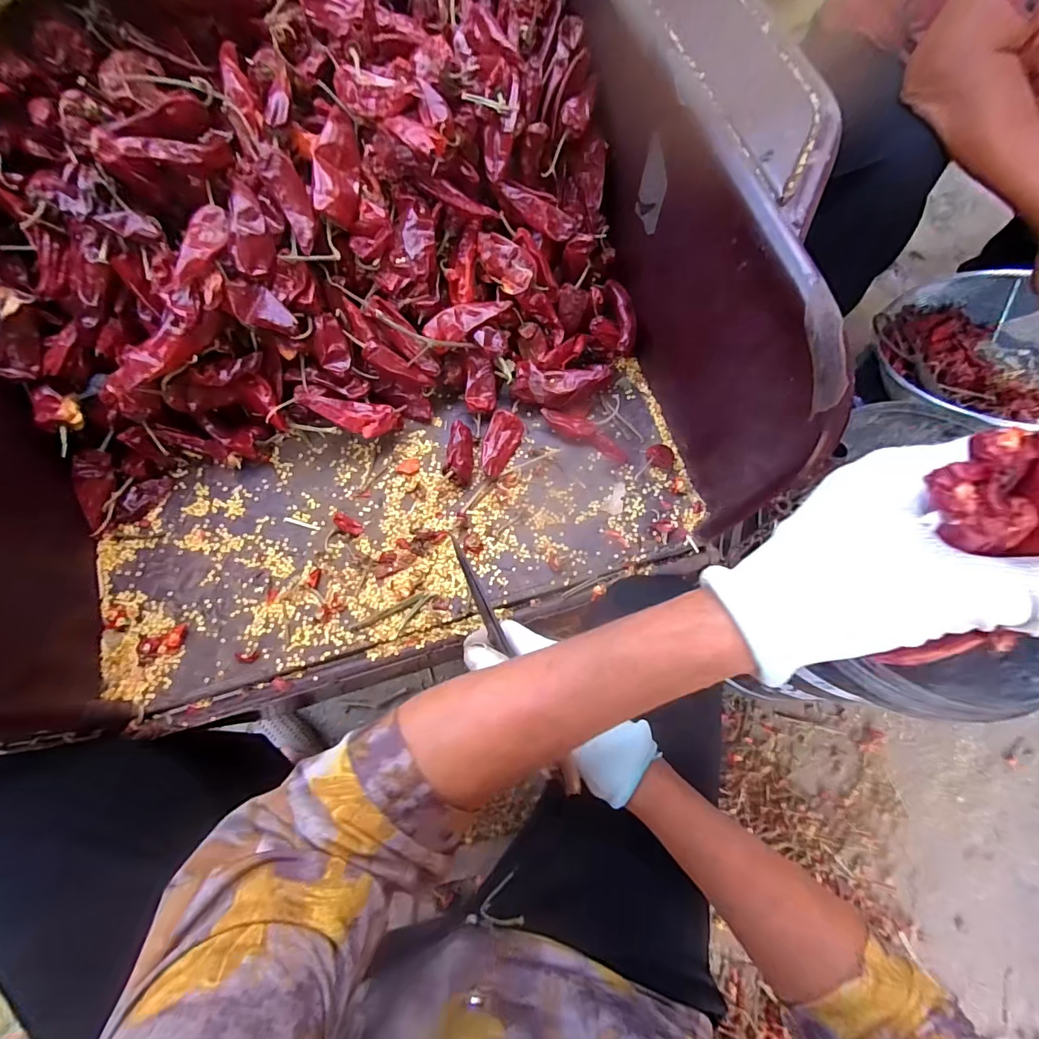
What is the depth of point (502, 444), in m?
0.450
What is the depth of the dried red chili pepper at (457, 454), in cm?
45.3
